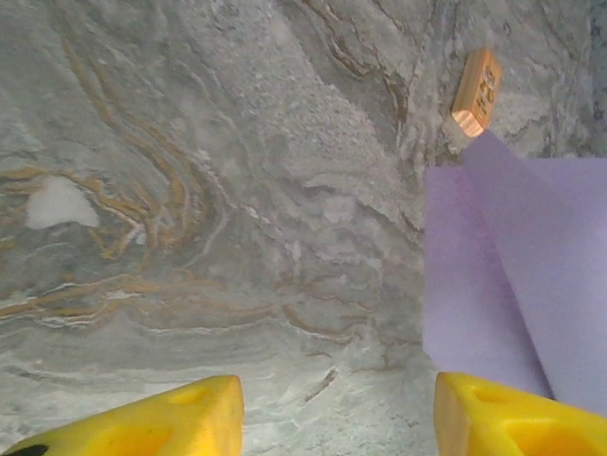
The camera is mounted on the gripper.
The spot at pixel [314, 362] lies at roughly 23 cm from the camera.
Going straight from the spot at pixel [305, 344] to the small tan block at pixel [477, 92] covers 22 cm.
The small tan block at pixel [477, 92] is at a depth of 32 cm.
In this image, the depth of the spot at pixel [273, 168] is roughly 22 cm.
